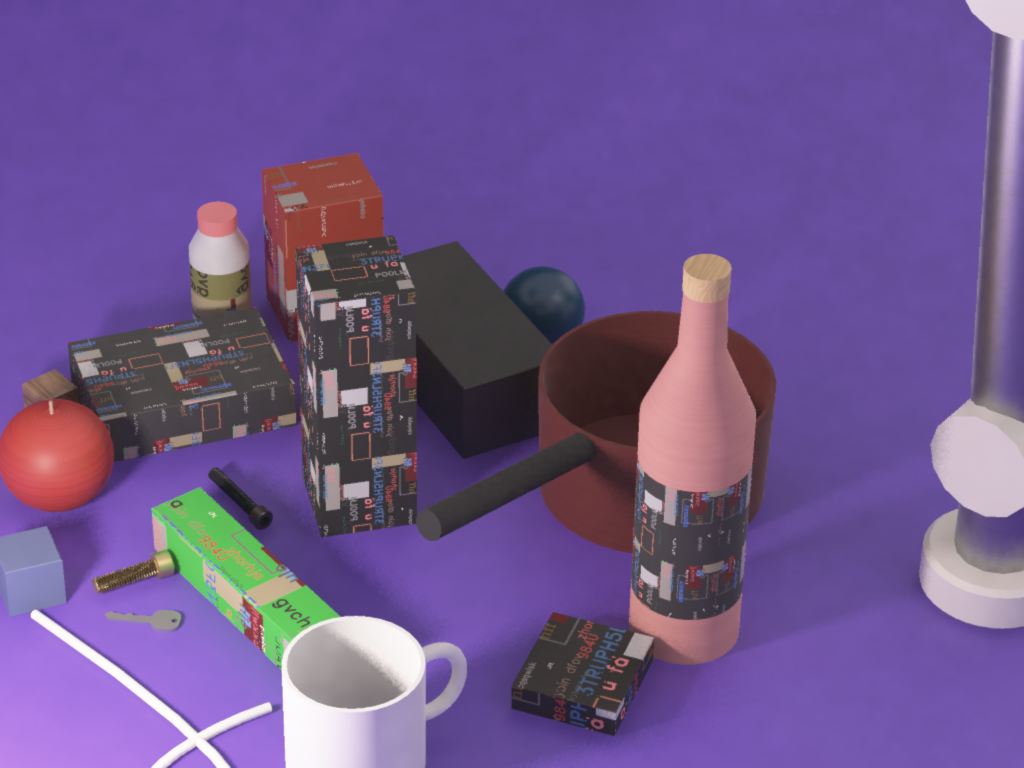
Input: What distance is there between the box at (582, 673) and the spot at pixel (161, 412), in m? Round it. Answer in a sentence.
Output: My estimate is 0.4 metres.
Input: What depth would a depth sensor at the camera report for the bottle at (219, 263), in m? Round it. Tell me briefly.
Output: Around 2.3 metres.
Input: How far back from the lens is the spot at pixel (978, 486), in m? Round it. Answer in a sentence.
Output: It's roughly 2.0 metres from the lens.
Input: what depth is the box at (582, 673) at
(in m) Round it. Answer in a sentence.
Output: The depth is 2.0 metres.
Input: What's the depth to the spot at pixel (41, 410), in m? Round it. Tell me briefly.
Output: About 2.1 metres.
